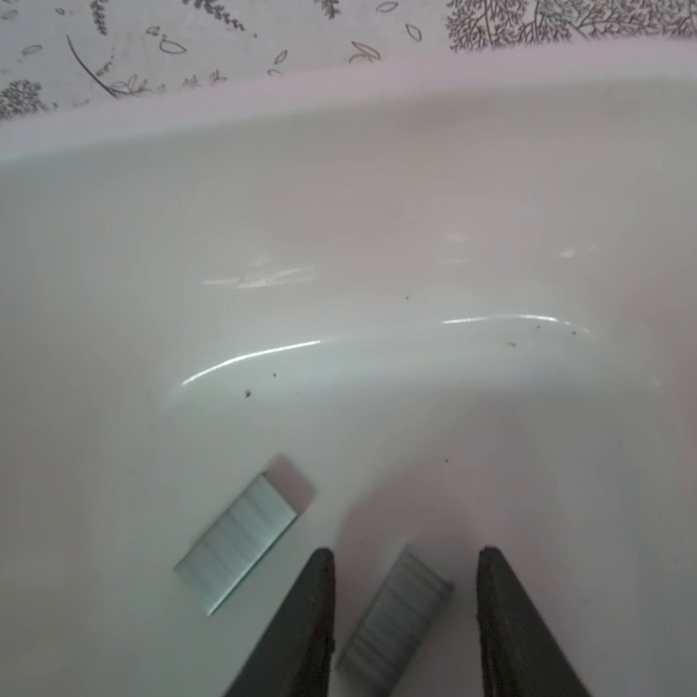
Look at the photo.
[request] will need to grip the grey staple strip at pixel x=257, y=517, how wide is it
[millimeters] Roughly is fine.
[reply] Just about 13 millimeters.
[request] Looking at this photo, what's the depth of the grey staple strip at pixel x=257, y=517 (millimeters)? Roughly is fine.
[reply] The grey staple strip at pixel x=257, y=517 sits about 96 millimeters away.
